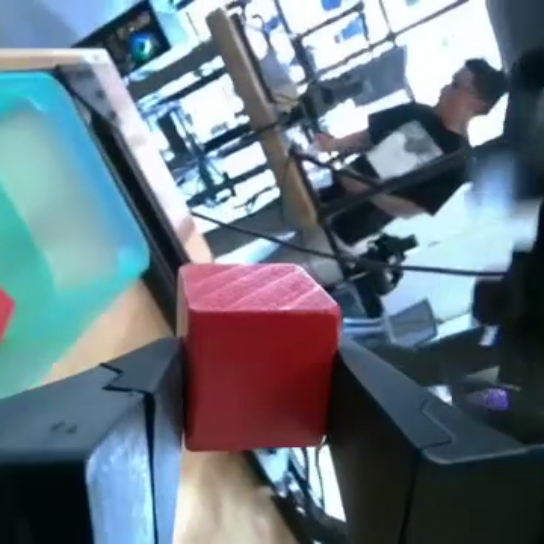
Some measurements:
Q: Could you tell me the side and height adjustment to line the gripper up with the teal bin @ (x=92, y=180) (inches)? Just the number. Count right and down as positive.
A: (-3.1, -0.3)
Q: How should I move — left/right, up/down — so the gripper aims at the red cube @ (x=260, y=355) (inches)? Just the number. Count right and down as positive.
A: (0.0, -0.4)
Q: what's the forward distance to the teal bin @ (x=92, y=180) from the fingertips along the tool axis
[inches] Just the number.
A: 8.2
